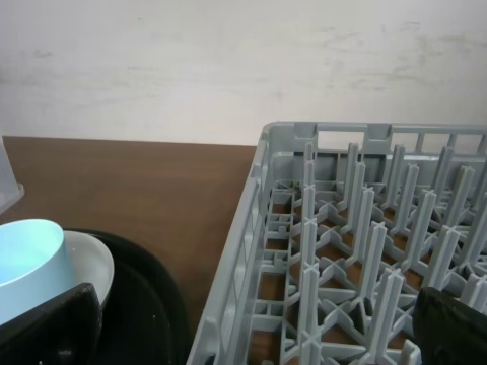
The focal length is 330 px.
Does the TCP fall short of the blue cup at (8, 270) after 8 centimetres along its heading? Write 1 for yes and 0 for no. 1
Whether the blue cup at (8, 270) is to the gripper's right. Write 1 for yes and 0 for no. 0
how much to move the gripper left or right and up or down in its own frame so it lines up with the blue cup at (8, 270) left: 20.2 centimetres / down: 10.5 centimetres
